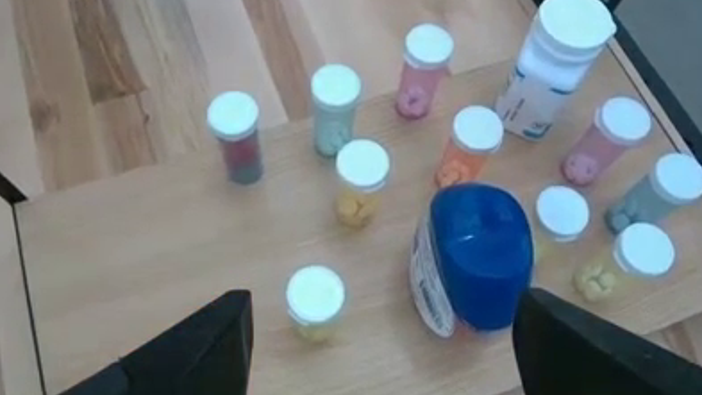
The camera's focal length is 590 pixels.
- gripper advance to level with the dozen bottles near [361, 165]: 19cm
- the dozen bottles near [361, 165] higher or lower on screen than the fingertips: higher
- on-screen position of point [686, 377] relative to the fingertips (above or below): below
